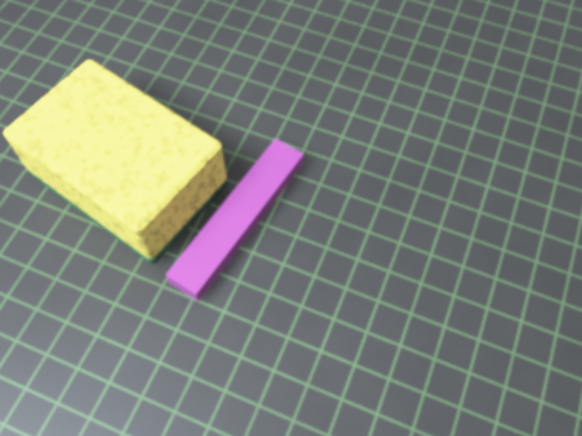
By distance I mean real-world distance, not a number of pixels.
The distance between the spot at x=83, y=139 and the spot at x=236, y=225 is 86 mm.
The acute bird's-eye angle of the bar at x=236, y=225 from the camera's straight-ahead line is 34°.
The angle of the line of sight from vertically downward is 27°.
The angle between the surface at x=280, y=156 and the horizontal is 0°.
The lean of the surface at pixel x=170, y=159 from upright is 90°.
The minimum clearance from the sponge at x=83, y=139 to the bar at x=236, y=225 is 8 mm.
